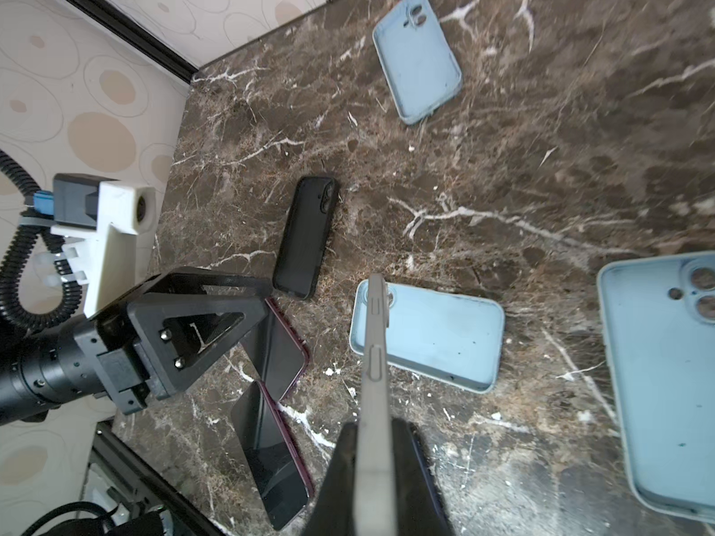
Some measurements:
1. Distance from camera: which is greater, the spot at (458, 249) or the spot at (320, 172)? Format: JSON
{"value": "spot at (320, 172)"}
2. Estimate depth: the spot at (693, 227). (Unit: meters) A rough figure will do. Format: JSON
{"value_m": 0.19}
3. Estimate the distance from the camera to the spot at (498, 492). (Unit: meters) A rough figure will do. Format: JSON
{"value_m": 0.23}
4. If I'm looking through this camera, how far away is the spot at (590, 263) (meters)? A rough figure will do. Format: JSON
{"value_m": 0.22}
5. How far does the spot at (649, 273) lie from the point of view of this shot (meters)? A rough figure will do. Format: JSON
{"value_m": 0.20}
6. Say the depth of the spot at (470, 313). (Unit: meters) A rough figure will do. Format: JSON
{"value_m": 0.26}
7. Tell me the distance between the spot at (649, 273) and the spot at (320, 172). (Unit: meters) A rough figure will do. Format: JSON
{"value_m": 0.35}
